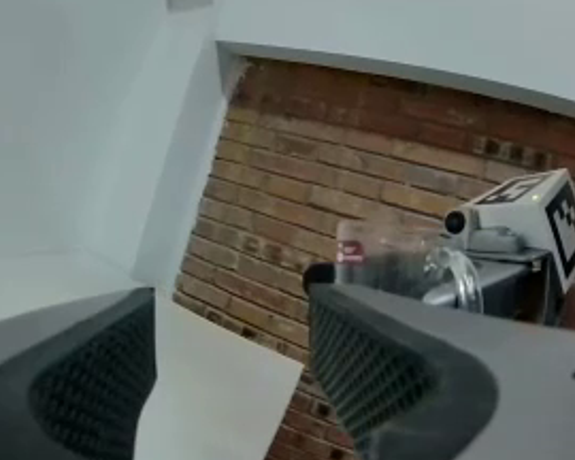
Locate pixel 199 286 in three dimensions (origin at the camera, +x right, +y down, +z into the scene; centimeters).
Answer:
(-24.9, 16.9, 92.5)

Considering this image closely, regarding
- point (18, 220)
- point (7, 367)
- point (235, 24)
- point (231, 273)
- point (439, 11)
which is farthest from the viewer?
point (231, 273)

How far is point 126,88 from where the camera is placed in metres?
0.679

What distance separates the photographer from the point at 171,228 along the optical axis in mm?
853

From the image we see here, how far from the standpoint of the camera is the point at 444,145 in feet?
2.529

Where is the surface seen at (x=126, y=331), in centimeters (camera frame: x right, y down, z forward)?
(-4.1, 2.9, 8.1)

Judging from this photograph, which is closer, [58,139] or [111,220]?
[58,139]

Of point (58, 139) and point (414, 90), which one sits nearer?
point (58, 139)

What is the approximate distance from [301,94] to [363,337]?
85.4cm

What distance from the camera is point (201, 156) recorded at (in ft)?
2.852

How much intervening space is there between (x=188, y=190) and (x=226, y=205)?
117 millimetres

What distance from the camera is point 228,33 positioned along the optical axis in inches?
27.92

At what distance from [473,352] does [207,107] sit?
0.867 meters

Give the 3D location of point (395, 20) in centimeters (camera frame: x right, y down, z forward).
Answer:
(27.0, -46.9, 63.5)

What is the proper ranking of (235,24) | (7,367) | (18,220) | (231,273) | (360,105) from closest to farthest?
(7,367) < (18,220) < (235,24) < (360,105) < (231,273)

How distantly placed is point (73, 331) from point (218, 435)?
41.4 cm

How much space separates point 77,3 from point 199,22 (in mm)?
322

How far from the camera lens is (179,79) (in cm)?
69.7

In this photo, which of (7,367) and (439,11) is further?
(439,11)

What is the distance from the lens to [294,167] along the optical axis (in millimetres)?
854

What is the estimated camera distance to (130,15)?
59.1 centimetres

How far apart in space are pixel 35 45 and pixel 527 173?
1.142 metres

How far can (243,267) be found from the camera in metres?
0.893
